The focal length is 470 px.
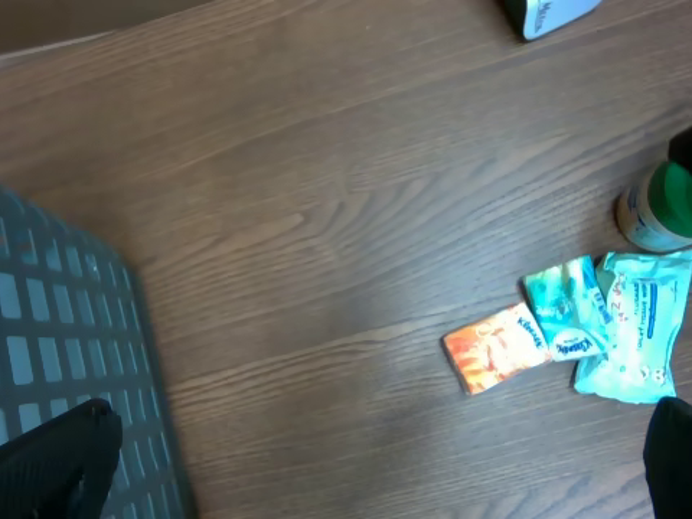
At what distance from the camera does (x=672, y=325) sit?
35.7 centimetres

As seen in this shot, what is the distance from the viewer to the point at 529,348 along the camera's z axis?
0.366 metres

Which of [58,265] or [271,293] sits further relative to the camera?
[271,293]

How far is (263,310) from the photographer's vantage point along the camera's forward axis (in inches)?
17.11

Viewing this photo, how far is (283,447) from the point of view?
16.20 inches

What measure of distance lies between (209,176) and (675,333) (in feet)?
1.420

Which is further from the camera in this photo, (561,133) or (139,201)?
(139,201)

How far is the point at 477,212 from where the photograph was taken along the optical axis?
1.381ft

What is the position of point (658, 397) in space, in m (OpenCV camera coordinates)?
(0.251, 0.111, 0.362)

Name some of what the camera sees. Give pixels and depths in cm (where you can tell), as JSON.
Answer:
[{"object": "bottle", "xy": [675, 206], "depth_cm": 31.6}, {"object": "grey mesh basket", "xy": [6, 332]}]

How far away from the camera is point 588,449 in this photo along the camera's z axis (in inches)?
14.77

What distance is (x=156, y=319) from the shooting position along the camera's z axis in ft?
1.471

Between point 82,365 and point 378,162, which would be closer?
point 82,365

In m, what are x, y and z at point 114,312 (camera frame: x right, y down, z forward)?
(-0.183, 0.042, 0.378)

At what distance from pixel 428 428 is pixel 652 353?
7.44 inches

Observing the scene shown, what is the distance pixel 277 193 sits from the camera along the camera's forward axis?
45.2cm

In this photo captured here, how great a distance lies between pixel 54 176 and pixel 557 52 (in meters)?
0.516

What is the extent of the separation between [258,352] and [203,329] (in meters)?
0.057
